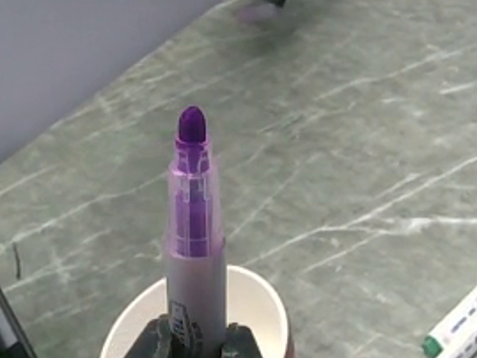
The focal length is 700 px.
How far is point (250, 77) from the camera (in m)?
0.64
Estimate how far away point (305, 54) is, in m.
0.63
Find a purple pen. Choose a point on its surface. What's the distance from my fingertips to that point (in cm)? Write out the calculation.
Where the fingertips would meet: pixel (199, 341), depth ≈ 14.9 cm
Purple pen: pixel (194, 241), depth ≈ 11.9 cm
Ahead = object depth - fingertip depth = 11.9 - 14.9 = -3.0 cm
Right of the fingertips ≈ 0.0 cm
Down from the fingertips ≈ -2.1 cm
Total distance = √(ahead² + right² + down²) = √((-3.0)² + 0.0² + (-2.1)²) = 3.7 cm
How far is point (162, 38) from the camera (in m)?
0.77
